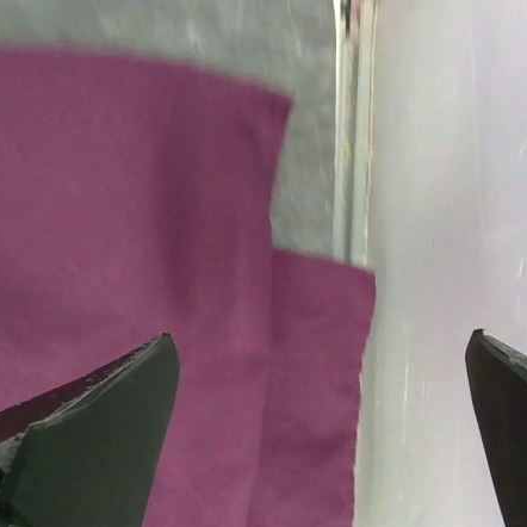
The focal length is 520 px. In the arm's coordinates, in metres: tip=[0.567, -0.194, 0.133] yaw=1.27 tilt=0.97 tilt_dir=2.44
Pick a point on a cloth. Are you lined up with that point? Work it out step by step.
Cloth: pixel (49, 178)
Spot straight below the gripper: (205, 317)
Error right in the image ≈ -0.066 m
Error up in the image ≈ 0.061 m
Image right, in the arm's axes = (cos(yaw), sin(yaw)) = (cos(1.27), sin(1.27)) = (0.296, 0.955)
Image up, in the arm's axes = (-sin(yaw), cos(yaw)) = (-0.955, 0.296)
Move = error right × image right + error up × image up = -0.066 × (0.296, 0.955) + 0.061 × (-0.955, 0.296) = (-0.078, -0.045) m
Goal = tip + move = (0.567, -0.194) + (-0.078, -0.045) = (0.489, -0.239) m
Distance to move = √((-0.078)² + (-0.045)²) = 0.090 m
Lined up (within 0.02 m)? 0.090 ≥ 0.02, so no
